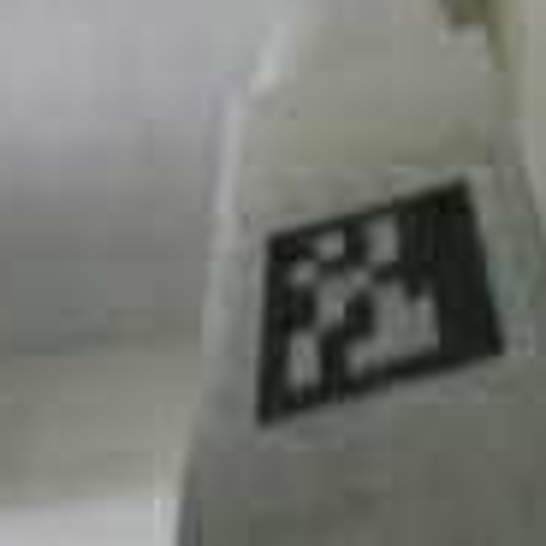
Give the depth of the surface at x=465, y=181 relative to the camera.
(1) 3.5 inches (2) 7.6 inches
(1)
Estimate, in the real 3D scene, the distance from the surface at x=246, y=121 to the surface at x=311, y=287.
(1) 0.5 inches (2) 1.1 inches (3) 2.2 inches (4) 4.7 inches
(2)
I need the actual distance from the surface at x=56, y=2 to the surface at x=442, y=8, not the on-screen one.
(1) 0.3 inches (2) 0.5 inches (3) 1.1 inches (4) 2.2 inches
(4)
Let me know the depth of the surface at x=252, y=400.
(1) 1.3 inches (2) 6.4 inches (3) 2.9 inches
(3)
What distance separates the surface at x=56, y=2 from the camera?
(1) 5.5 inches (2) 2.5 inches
(1)
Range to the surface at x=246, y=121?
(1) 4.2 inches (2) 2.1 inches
(1)
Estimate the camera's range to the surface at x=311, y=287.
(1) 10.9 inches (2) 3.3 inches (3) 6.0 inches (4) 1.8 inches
(2)
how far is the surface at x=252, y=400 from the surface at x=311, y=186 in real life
0.9 inches.
